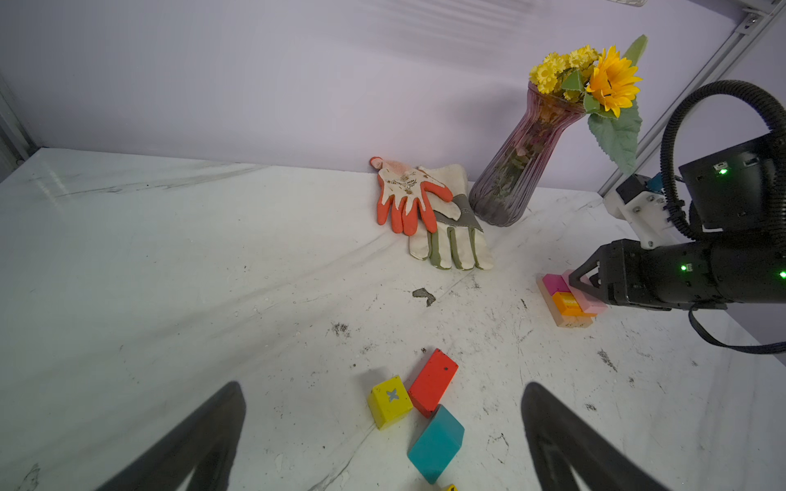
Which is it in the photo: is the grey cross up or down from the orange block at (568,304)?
down
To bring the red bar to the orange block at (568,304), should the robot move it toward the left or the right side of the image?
right
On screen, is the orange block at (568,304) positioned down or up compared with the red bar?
up
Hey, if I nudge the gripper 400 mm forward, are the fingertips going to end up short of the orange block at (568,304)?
no
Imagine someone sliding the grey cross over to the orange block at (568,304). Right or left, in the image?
right
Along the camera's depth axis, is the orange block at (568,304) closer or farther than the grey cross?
farther
